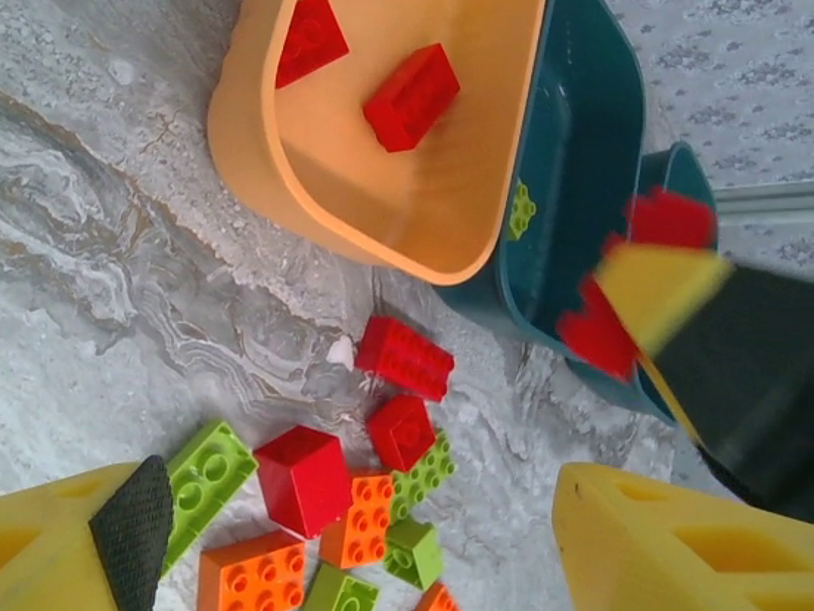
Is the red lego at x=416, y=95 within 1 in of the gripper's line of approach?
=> no
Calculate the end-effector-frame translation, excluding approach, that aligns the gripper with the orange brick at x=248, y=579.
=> Move the gripper 1.9 in to the left and 6.4 in down.
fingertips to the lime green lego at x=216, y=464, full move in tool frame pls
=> Using the gripper's own axes, the move from the fingertips to the lime green lego at x=216, y=464 is 2.5 in to the left, 4.6 in down and 5.1 in forward.
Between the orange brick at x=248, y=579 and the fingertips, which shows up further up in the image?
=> In the image, the fingertips appear further up.
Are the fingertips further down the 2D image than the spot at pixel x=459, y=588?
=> No.
